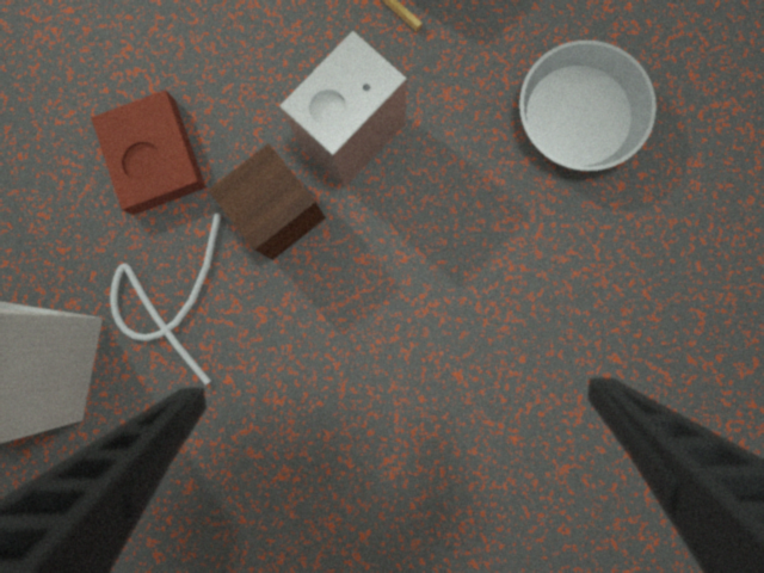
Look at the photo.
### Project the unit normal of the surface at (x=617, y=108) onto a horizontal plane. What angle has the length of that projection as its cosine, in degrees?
90 deg.

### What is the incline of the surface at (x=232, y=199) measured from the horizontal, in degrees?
0 deg.

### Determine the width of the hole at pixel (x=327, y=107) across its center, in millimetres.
22 millimetres.

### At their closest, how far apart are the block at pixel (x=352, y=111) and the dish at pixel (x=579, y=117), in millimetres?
76 millimetres.

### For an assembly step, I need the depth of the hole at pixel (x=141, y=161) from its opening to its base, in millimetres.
4 millimetres.

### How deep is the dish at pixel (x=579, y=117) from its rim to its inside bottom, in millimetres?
17 millimetres.

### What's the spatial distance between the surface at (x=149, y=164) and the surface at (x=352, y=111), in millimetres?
156 millimetres.

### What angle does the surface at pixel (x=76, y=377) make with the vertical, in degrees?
0 deg.

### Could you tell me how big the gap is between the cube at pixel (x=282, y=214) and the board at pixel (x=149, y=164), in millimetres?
24 millimetres.

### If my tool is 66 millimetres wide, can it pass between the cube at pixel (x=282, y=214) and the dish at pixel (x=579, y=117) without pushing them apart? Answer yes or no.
Yes.

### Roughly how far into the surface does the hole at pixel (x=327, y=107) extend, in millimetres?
5 millimetres.

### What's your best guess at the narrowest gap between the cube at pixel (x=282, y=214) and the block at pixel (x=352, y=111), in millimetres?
18 millimetres.

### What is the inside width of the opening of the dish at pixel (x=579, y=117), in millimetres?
84 millimetres.

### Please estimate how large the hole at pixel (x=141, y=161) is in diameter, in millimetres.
28 millimetres.

